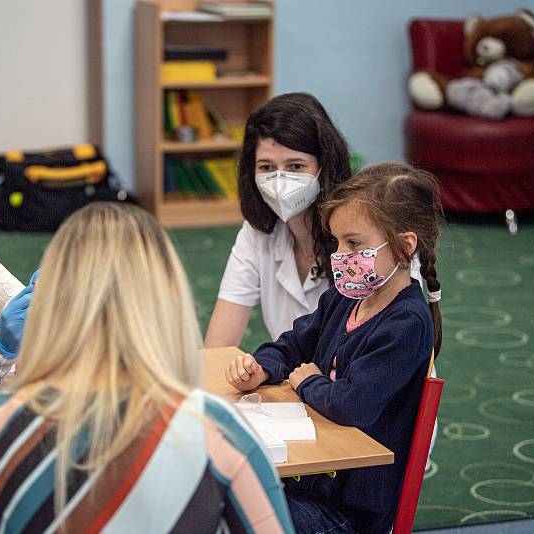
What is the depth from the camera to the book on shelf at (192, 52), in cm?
583.2
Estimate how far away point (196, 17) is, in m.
5.684
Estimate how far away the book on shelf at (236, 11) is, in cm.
573.4
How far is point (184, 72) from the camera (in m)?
5.797
